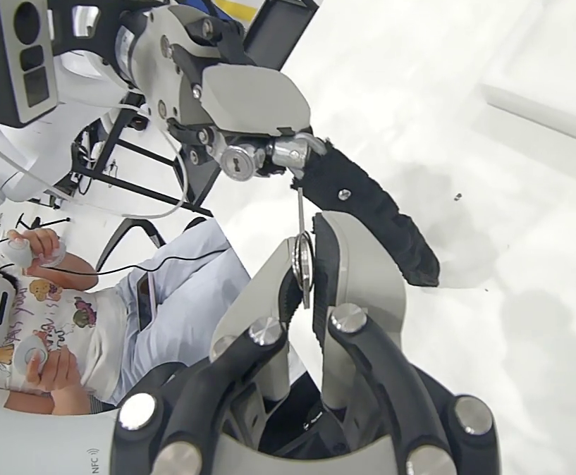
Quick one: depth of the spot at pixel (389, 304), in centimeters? 9.7cm
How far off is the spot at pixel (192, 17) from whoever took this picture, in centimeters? 19.1cm
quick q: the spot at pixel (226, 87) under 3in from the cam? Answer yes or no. no
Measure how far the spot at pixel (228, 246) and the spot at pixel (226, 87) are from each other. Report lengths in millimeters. 684mm
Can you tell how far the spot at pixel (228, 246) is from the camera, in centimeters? 83.4cm
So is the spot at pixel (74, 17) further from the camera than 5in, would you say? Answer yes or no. yes
